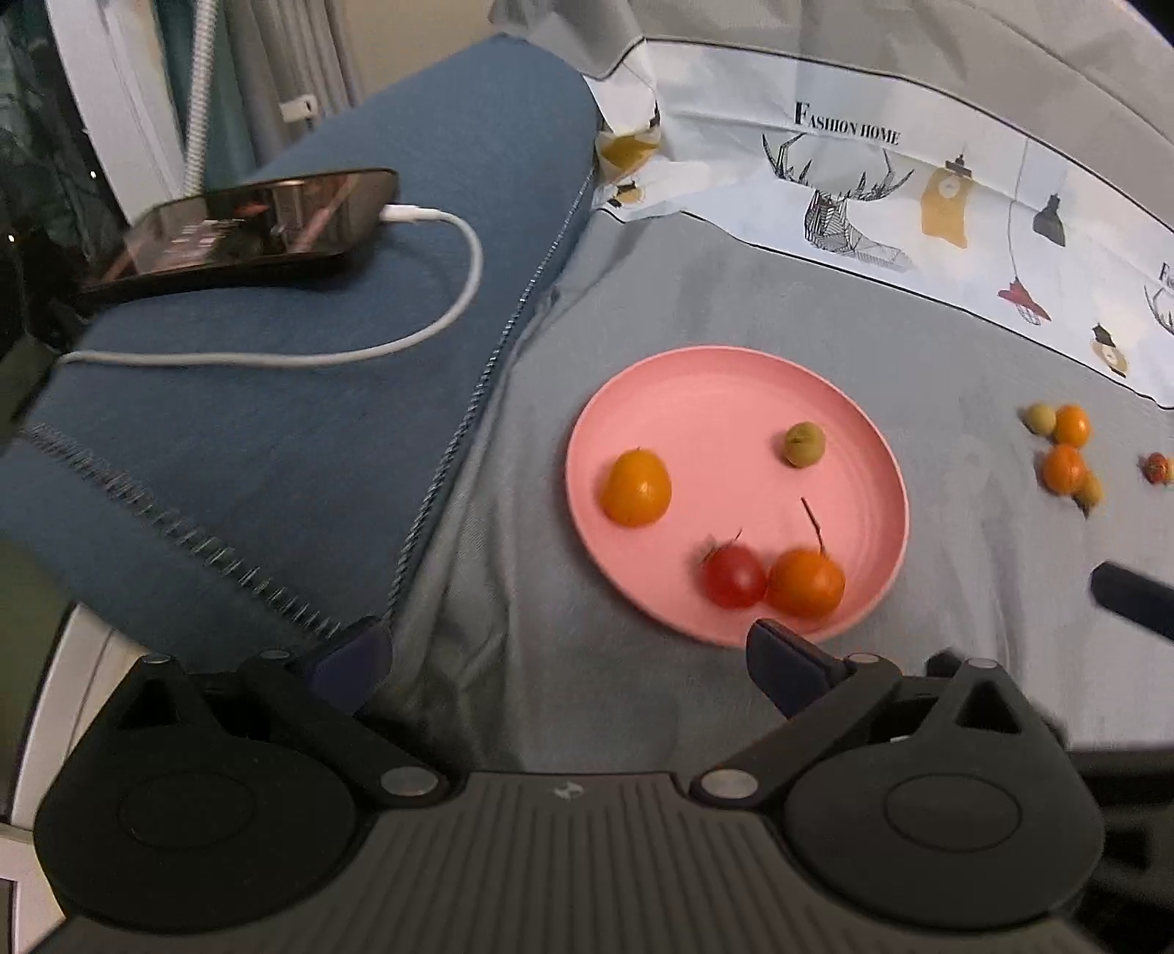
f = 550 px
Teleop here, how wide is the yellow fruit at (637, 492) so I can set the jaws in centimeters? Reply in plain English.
3.5cm
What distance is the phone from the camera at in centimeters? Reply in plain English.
The camera is 18.2cm from the phone.
